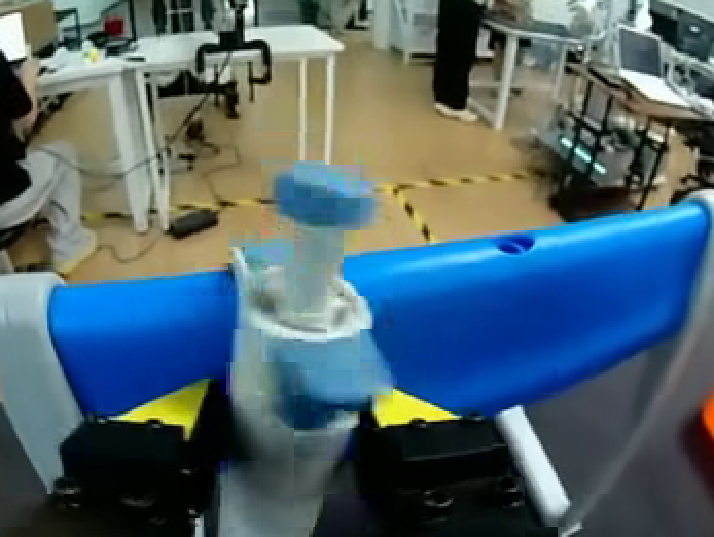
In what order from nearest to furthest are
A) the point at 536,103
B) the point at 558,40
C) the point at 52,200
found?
the point at 52,200 < the point at 558,40 < the point at 536,103

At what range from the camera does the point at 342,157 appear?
92.73 inches

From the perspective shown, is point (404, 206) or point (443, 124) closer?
point (404, 206)

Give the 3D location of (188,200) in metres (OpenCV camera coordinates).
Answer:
(-0.787, -0.312, 1.924)

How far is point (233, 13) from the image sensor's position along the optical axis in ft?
3.572

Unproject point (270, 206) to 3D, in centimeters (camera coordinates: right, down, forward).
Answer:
(-39.1, -28.0, 195.0)

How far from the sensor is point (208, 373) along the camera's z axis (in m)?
0.109

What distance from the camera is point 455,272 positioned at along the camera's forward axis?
120mm

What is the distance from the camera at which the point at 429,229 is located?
1917mm

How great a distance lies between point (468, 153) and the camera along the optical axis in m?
2.541

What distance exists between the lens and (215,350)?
0.350ft

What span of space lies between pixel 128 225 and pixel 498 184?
189.8cm

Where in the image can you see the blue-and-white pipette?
[295,381]

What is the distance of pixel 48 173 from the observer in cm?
120.7

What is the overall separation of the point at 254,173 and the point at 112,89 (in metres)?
0.958

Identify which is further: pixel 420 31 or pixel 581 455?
pixel 420 31

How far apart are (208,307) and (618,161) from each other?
263.9 centimetres

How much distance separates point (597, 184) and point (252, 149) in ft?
6.575

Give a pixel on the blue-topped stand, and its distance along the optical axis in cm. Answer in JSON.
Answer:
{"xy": [529, 311], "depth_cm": 13.3}
